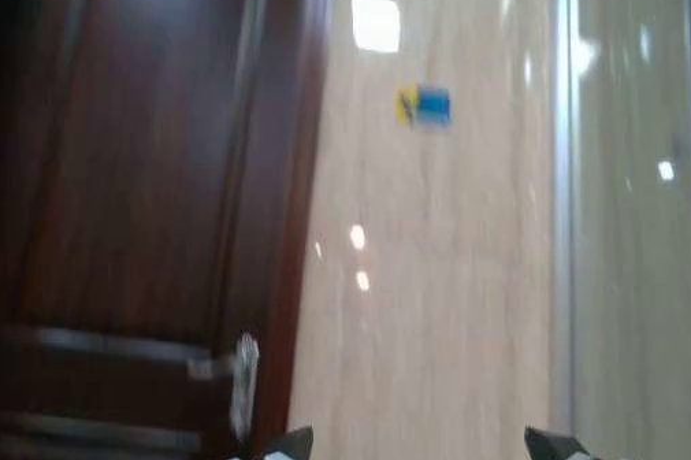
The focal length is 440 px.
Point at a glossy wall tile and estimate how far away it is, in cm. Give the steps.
Position in the image: (422, 382)
Endpoints: (311, 219), (551, 223)
Span in pixels = √((551 - 311)² + (223 - 219)²) = 240 px
Actual span ≈ 51.8 cm
Depth = focal length · actual span / span in pixels = 440 · 51.8 / 240 = 95.0 cm
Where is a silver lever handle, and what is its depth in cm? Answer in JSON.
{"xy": [238, 364], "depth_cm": 95.7}
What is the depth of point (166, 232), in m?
1.01
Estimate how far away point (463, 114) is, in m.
1.00
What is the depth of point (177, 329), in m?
0.97
